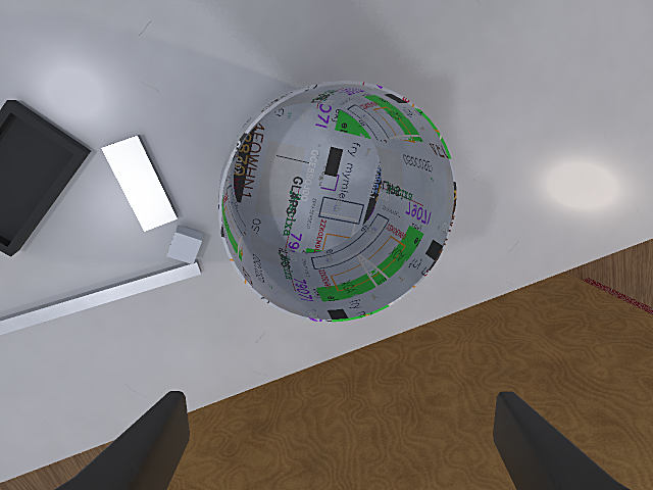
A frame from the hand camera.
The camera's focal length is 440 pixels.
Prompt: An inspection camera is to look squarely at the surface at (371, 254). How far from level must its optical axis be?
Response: 7°

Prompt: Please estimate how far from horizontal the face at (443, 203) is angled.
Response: 90°

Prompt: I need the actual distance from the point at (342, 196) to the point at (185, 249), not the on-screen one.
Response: 15.9 cm

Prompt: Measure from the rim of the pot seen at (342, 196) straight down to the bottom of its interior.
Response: 12.3 cm

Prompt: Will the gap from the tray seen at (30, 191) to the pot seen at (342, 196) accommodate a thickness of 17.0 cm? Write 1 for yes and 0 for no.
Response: 0

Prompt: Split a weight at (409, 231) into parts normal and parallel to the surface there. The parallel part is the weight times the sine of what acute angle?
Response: 86°

